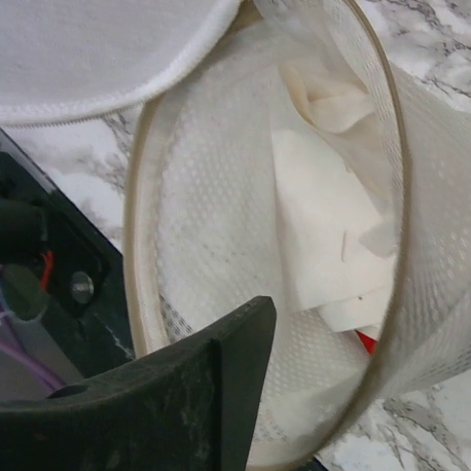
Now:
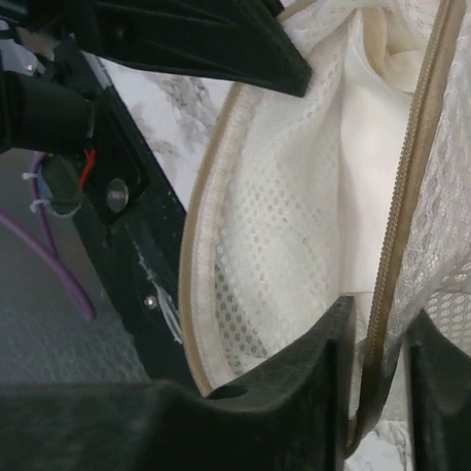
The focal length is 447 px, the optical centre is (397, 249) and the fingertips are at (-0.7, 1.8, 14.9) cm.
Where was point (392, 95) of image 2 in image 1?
[320, 136]
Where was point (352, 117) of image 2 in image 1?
[283, 158]
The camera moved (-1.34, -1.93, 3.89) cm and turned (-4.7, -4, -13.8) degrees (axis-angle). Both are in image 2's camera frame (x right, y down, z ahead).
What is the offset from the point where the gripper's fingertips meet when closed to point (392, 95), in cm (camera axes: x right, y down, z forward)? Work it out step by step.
Match in image 1: (320, 136)
Lens distortion: small
Corrected for the turn = (320, 136) rotated by (4.7, 4, 13.8) degrees = (384, 86)
Parallax in y = 86 - 95 = -9 px, too small to triangulate
Depth by eye ≈ 19.5 cm
Right of the camera = (x - centre x) × depth / focal length = (392 - 397) × 19.5 / 447 = -0.2 cm
Down from the camera = (y - centre y) × depth / focal length = (95 - 249) × 19.5 / 447 = -6.7 cm
From the fingertips = (right, down, depth) - fingertips = (-0.2, -6.7, 19.5) - (-0.7, 1.8, 14.9) = (0.5, -8.5, 4.6) cm
If I closed now, would that point be between the fingertips? no
